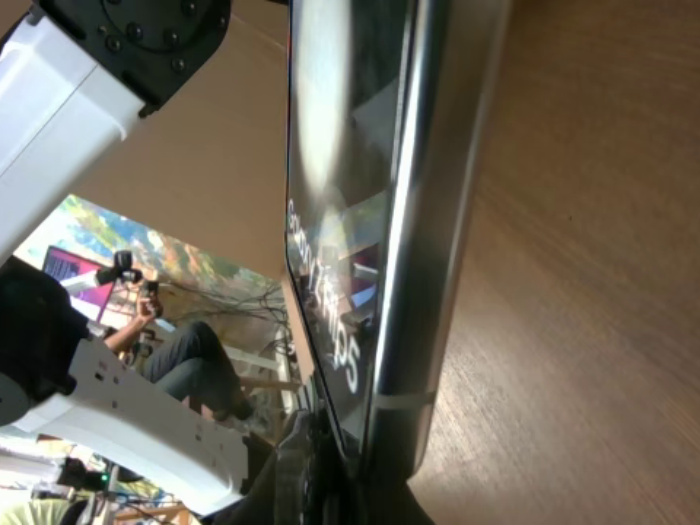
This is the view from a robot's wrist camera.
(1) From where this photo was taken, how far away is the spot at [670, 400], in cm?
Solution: 31cm
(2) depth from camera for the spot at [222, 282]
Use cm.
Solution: 268cm
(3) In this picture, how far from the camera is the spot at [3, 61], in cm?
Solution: 19cm
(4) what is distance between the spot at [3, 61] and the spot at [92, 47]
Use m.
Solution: 0.04m
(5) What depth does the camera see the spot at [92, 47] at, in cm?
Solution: 19cm
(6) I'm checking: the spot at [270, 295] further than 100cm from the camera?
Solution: yep
